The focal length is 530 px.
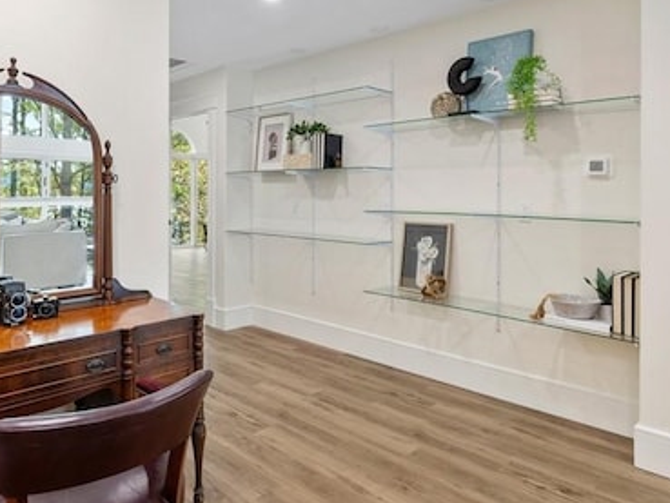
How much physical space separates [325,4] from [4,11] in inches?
77.3

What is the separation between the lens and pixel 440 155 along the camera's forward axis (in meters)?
3.84

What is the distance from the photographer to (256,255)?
535 cm

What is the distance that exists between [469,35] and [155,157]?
232 centimetres

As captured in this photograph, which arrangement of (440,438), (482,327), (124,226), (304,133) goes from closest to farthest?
(124,226) → (440,438) → (482,327) → (304,133)

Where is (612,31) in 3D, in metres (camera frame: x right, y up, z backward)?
(1.58, 1.25, -3.00)

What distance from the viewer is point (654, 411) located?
269cm

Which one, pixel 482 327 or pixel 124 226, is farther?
pixel 482 327

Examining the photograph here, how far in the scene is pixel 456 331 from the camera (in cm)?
383

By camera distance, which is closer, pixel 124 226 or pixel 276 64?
pixel 124 226

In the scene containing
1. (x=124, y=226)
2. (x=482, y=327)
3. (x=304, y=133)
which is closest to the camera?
(x=124, y=226)

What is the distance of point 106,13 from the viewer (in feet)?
7.70

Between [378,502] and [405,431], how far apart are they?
738 mm

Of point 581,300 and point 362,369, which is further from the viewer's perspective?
point 362,369

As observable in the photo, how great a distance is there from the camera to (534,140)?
3.35 metres

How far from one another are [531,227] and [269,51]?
2.63m

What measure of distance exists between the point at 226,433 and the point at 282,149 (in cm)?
267

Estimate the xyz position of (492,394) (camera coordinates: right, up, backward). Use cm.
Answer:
(105, -95, -361)

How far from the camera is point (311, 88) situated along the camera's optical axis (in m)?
4.67

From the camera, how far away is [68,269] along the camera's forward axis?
90.6 inches

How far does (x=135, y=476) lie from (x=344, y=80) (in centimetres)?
358

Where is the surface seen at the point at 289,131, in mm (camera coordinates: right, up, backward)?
(-409, 1076, -4654)

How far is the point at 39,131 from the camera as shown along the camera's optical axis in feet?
7.16
